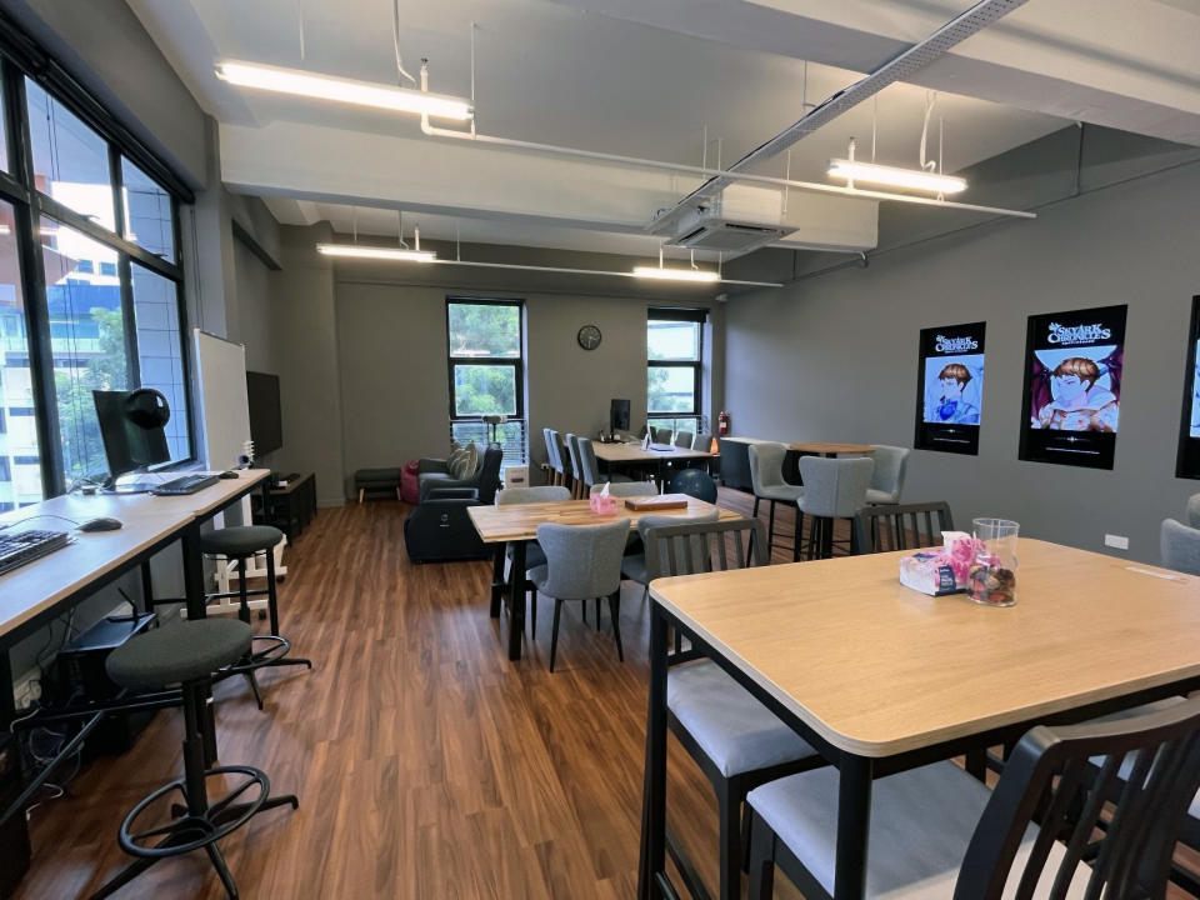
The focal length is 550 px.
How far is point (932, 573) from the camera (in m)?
1.51
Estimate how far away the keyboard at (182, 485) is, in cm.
261.1
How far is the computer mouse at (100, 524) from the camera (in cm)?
185.2
